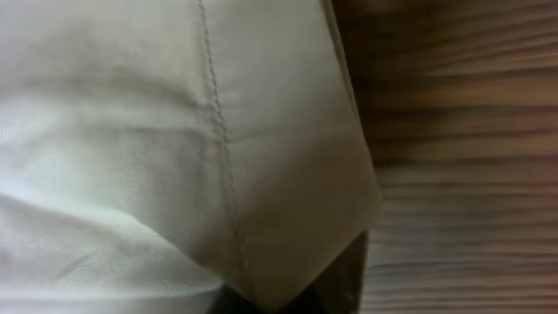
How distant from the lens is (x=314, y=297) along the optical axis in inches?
2.87

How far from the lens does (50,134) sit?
0.130m

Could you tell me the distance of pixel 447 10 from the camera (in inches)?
4.33

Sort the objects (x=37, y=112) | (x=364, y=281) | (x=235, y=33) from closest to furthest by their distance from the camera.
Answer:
(x=235, y=33) < (x=37, y=112) < (x=364, y=281)

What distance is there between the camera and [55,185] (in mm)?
136

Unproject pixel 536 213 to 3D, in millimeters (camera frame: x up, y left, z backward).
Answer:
(-19, -85, -134)

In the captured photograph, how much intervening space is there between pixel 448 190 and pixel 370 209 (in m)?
0.027

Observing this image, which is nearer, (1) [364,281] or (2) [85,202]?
(2) [85,202]

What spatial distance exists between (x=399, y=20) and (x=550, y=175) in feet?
0.229

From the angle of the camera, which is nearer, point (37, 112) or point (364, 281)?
point (37, 112)

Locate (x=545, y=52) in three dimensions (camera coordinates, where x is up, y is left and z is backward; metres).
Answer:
(0.029, -0.075, -0.111)

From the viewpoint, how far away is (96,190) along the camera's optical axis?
132 millimetres

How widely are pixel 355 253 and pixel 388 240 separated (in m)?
0.013

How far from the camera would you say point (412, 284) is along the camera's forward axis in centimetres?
15.6

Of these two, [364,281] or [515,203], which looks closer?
[515,203]

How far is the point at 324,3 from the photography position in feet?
0.355

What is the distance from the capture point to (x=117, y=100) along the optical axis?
0.121 metres

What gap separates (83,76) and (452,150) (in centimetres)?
12.1

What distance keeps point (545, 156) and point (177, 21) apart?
119 mm

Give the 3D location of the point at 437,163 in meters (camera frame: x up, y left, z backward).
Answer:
(-0.002, -0.052, -0.132)

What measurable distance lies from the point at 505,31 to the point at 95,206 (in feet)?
0.455

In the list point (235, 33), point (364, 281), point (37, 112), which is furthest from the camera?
point (364, 281)

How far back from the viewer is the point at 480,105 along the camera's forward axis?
4.75 inches
